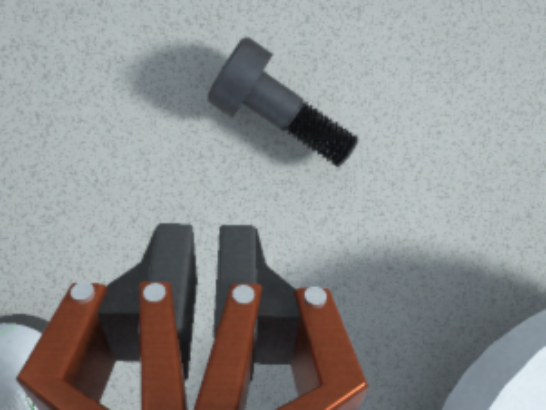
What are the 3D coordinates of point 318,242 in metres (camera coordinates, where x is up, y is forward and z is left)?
(-0.018, 0.216, -0.020)

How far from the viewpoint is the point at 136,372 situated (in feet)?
0.67

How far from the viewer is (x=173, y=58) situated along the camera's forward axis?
0.20 meters

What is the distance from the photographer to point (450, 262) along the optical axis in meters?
0.23

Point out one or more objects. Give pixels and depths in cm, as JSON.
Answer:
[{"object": "bolt", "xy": [276, 102], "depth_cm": 18.8}]

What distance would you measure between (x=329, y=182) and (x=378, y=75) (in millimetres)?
54

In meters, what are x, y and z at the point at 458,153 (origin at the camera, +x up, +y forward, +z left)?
(0.024, 0.227, -0.087)

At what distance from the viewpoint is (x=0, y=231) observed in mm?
191

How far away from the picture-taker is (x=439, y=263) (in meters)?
0.23

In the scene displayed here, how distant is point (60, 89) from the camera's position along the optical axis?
0.19m

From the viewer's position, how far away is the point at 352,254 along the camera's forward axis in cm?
22.0

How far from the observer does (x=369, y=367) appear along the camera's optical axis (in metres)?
0.22
